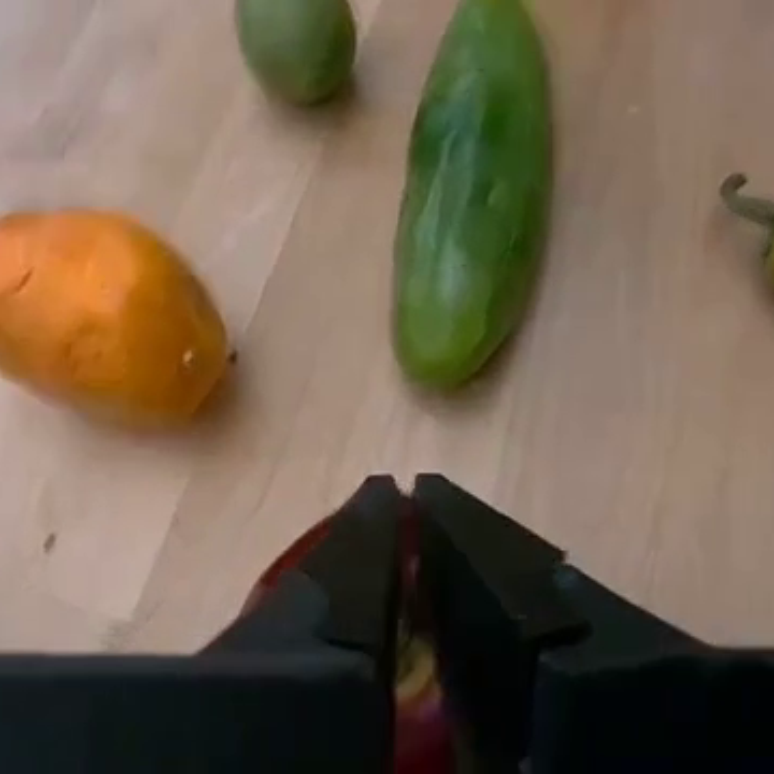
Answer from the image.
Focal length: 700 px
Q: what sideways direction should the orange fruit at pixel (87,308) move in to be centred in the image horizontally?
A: right
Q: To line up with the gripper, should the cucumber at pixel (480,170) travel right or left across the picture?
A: left
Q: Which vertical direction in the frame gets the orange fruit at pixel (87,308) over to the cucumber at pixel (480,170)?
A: up
